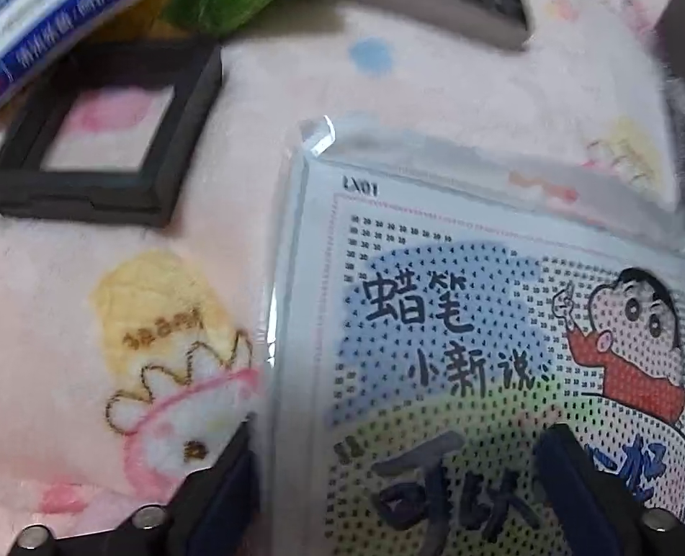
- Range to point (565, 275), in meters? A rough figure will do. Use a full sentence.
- Relative to the camera, point (565, 275) sits at a depth of 0.13 meters.
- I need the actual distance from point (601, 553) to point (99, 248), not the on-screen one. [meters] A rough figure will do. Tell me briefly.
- distance from point (601, 553) to point (99, 248) is roughly 0.15 meters
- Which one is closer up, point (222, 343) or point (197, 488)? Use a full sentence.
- Measured from the camera, the closer of point (222, 343) and point (197, 488) is point (197, 488).
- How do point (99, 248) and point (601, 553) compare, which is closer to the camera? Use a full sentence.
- Between point (601, 553) and point (99, 248), the nearer to the camera turns out to be point (601, 553).
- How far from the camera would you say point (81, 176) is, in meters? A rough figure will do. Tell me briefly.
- The scene depth at point (81, 176) is 0.11 meters.
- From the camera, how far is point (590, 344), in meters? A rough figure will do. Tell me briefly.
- The image puts point (590, 344) at a depth of 0.12 meters.
